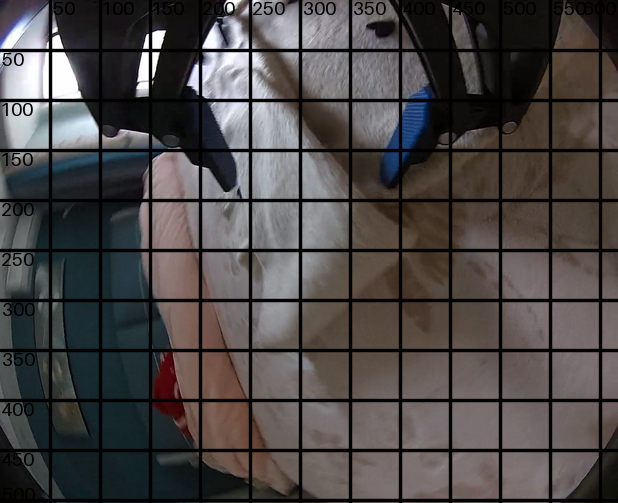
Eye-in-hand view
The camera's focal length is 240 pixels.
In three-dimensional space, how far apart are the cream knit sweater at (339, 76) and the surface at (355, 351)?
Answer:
19.8 centimeters
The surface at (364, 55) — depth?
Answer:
11.3 centimeters
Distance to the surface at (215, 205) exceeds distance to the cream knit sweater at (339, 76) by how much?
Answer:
31.3 centimeters
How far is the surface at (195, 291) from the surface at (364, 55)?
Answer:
75.0 centimeters
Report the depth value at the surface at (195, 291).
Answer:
69.4 centimeters
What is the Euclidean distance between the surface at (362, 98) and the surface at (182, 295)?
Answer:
75.1 centimeters
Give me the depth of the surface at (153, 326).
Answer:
127.2 centimeters
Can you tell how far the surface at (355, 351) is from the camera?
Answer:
16.1 centimeters
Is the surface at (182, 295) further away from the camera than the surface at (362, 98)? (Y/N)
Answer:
Y
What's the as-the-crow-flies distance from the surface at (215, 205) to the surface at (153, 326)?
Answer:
131.9 centimeters
